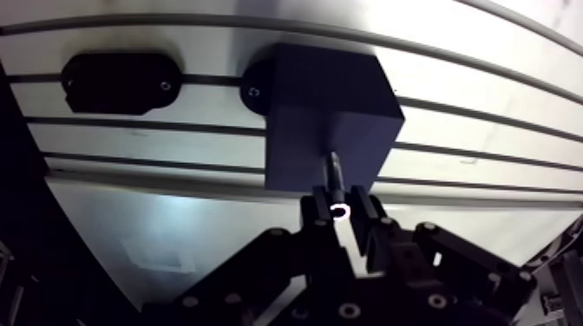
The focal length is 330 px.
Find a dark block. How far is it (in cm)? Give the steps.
Location: (335, 110)
Edges: (267, 115), (398, 131)
Size in pixels = √((398 − 267)² + (131 − 115)²) = 132 px
Real size ≈ 7.7 cm
Distance from the camera = focal length × real size ÷ size in pixels = 330 × 7.7 ÷ 132 = 19.2 cm
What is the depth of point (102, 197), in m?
0.333
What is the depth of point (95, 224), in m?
0.376
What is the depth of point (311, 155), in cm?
20.3
